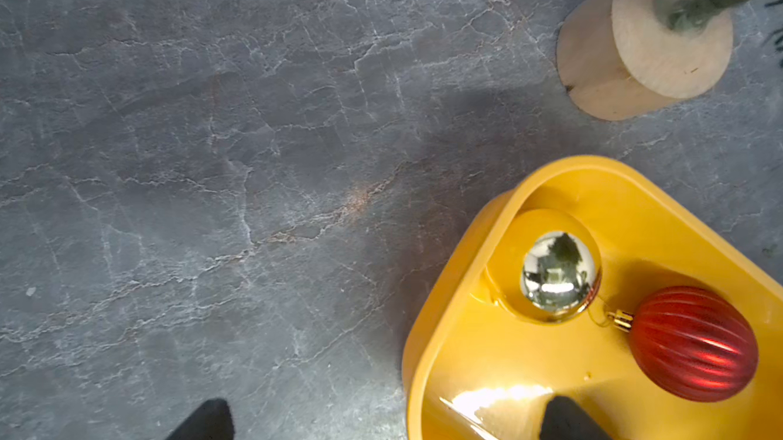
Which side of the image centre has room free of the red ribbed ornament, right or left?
left
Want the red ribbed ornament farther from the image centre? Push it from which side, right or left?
left
